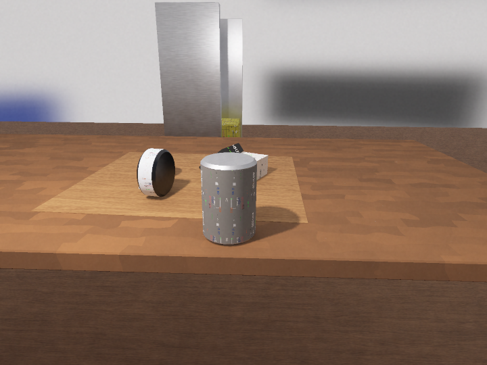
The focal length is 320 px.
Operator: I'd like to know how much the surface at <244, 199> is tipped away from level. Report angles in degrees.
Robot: 90°.
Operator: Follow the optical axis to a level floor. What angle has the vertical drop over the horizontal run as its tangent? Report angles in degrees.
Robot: 20°.
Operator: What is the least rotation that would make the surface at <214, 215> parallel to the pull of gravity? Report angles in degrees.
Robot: 0°.
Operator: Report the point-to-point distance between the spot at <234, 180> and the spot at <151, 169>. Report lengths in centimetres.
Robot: 20.1 centimetres.
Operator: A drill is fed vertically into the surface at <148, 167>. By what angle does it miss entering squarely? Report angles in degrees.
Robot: 60°.
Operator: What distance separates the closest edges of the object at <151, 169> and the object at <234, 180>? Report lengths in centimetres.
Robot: 12.6 centimetres.
